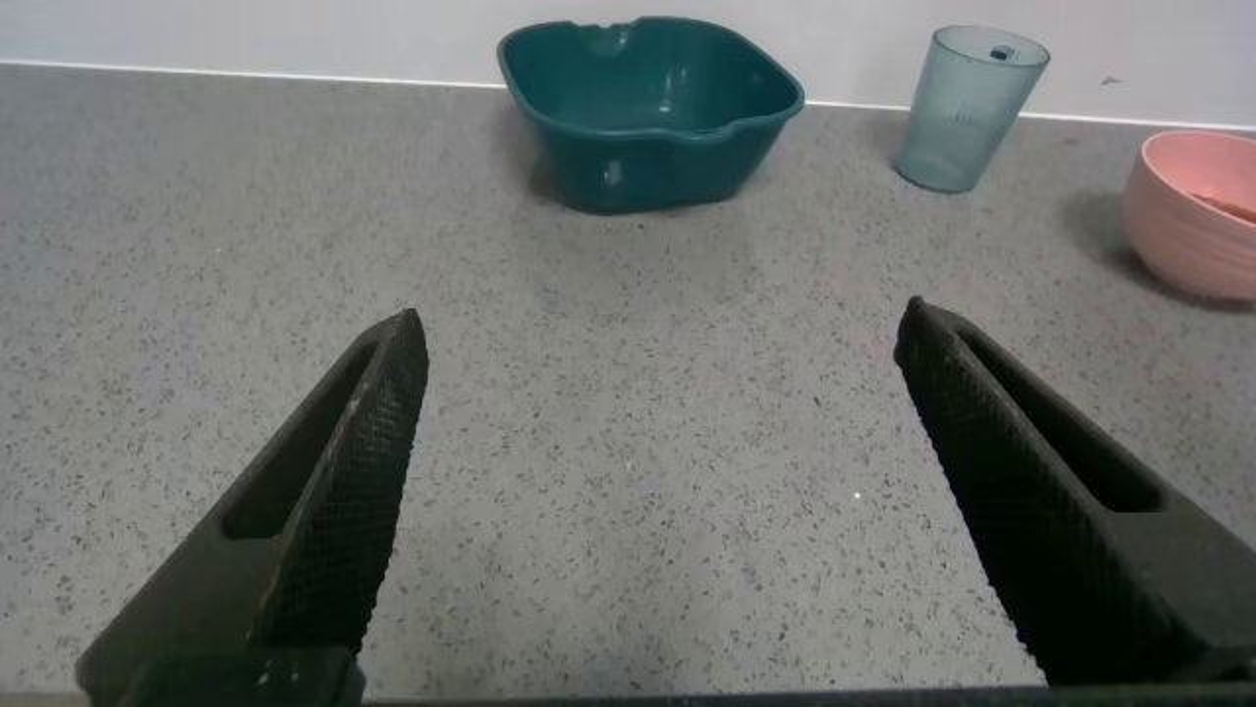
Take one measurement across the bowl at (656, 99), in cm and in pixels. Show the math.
Actual size ≈ 18.8 cm
Edges: (529, 119), (802, 107)
Size in pixels = sqrt((802 - 529)^2 + (119 - 107)^2) = 273 px
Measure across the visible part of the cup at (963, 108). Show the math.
Actual size ≈ 7.2 cm
Edges: (916, 93), (1009, 124)
Size in pixels = sqrt((1009 - 916)^2 + (124 - 93)^2) = 98 px
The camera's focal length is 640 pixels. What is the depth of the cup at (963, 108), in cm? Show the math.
Distance = focal length * actual size / size in pixels = 640 * 7.2 / 98 = 47.0 cm
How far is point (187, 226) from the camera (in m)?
0.441
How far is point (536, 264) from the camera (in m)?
0.430
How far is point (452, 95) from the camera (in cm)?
61.0
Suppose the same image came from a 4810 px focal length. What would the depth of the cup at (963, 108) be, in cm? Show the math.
Distance = focal length * actual size / size in pixels = 4810 * 7.2 / 98 = 353.4 cm
